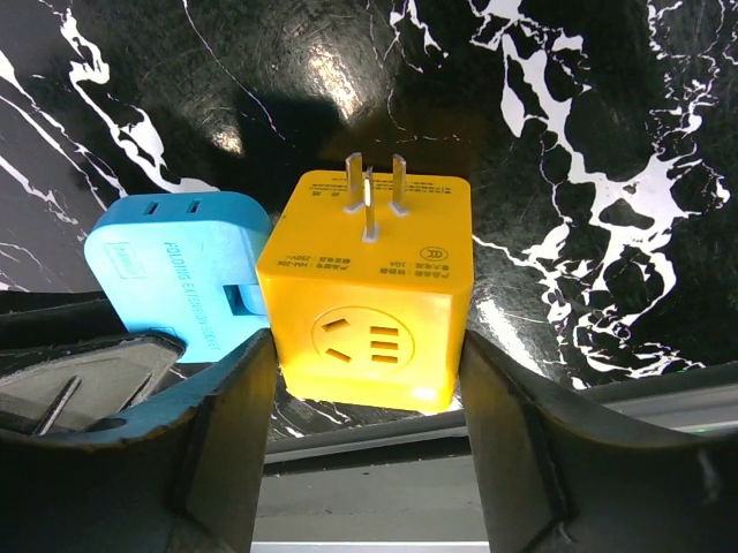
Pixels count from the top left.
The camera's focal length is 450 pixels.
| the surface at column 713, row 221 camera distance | 14.9 cm |
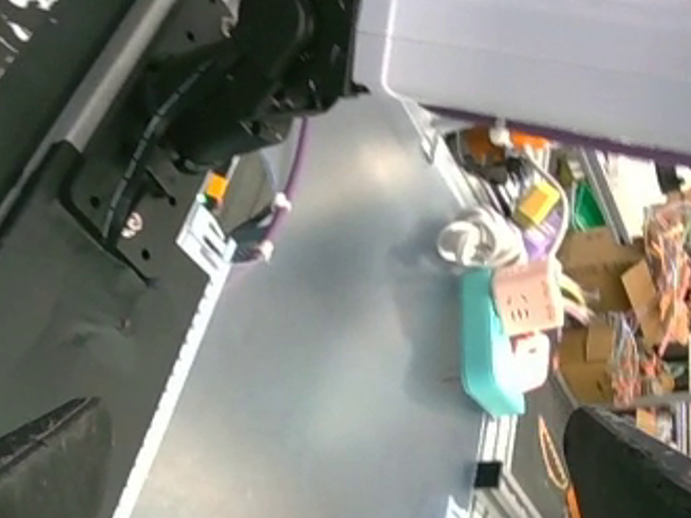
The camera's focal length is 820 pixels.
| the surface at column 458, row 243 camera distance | 75.0 cm |
